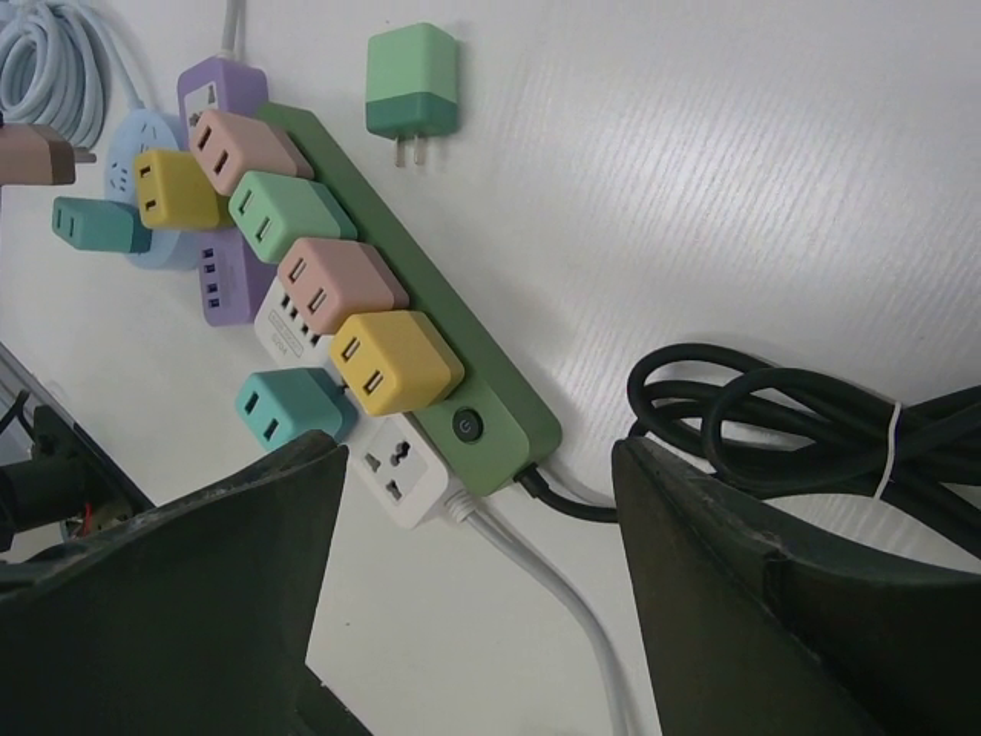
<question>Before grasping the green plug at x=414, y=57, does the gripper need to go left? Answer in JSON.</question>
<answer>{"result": true}</answer>
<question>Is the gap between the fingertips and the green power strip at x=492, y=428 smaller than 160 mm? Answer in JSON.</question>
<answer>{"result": true}</answer>
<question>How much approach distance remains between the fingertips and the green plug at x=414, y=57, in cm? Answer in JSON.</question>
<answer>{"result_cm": 20.2}</answer>
